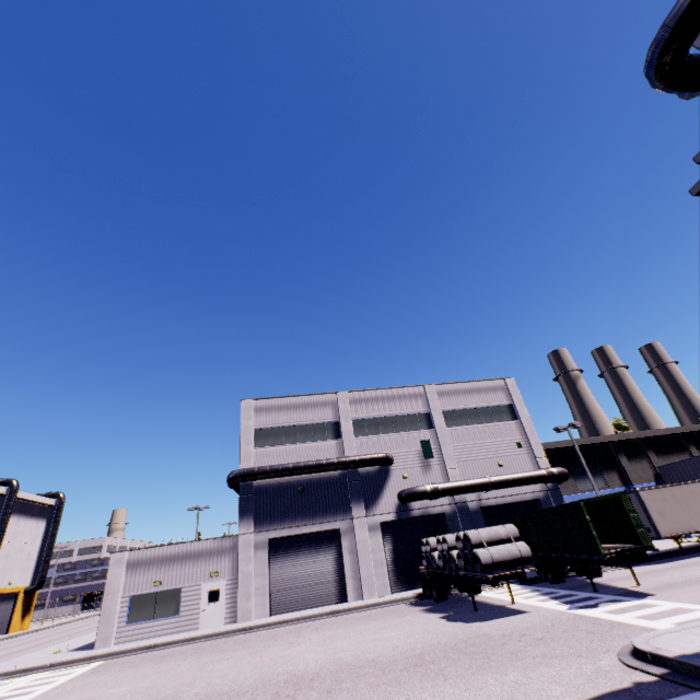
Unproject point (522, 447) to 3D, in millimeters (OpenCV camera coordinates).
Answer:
(14658, 8329, 29781)

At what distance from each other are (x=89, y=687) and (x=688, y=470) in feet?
172

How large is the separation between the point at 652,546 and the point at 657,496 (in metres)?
10.7

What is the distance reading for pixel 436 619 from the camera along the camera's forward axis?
1538 cm

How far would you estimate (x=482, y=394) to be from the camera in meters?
32.2

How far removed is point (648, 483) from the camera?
4006cm

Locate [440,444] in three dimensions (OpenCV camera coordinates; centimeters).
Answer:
(748, 785, 2903)

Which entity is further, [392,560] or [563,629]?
[392,560]

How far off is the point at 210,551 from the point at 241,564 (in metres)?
2.30

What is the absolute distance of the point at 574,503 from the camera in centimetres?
1589

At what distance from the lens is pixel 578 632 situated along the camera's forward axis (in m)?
10.6

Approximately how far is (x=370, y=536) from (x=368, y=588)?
3125 millimetres

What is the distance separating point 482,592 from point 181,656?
16165mm

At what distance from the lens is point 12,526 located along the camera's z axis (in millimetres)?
45312

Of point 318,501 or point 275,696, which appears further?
point 318,501

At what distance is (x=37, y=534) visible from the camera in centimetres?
4953

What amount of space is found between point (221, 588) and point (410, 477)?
15.0 metres

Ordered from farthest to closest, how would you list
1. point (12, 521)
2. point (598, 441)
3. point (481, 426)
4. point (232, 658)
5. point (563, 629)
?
1. point (12, 521)
2. point (598, 441)
3. point (481, 426)
4. point (232, 658)
5. point (563, 629)

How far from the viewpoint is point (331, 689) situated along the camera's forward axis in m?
9.24

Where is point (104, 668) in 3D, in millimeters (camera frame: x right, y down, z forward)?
(-11400, 14803, 16250)

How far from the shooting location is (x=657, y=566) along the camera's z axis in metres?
19.8

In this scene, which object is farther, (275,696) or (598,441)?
(598,441)

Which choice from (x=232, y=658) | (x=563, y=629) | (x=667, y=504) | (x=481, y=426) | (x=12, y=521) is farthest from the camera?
(x=12, y=521)
